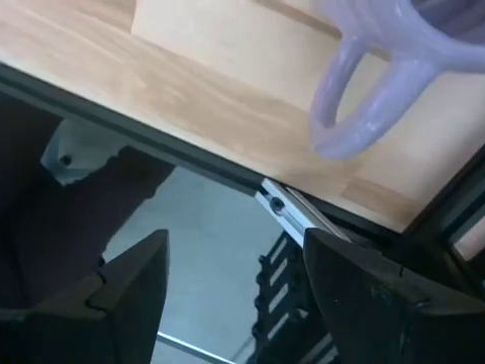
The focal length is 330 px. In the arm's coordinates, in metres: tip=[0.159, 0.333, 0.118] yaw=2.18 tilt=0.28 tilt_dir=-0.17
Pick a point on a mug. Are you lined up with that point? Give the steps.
Mug: pixel (433, 46)
Going straight down, the gripper lands at: (259, 108)
Error right in the picture ≈ 0.051 m
Error up in the picture ≈ 0.057 m
Picture right, in the arm's axes = (cos(yaw), sin(yaw)) = (cos(2.18), sin(2.18)) = (-0.572, 0.820)
Picture up, in the arm's axes = (-sin(yaw), cos(yaw)) = (-0.820, -0.572)
Move = error right · picture right + error up · picture up = 0.051 · (-0.572, 0.820) + 0.057 · (-0.820, -0.572) = (-0.076, 0.009) m
New position = tip + move = (0.159, 0.333) + (-0.076, 0.009) = (0.083, 0.342) m
Distance to move = √((-0.076)² + 0.009²) = 0.077 m
Lined up (within 0.02 m)? 0.077 ≥ 0.02, so no
